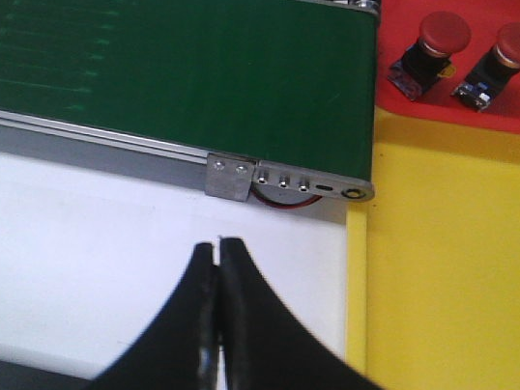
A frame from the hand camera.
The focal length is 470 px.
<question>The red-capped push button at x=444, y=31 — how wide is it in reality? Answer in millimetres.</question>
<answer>about 37 mm</answer>
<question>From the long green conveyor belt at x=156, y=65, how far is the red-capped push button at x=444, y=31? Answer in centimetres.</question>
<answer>about 21.9 cm</answer>
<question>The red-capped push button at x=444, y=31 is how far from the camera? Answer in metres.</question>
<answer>about 0.364 m</answer>
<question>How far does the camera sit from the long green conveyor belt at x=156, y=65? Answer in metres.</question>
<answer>about 0.349 m</answer>
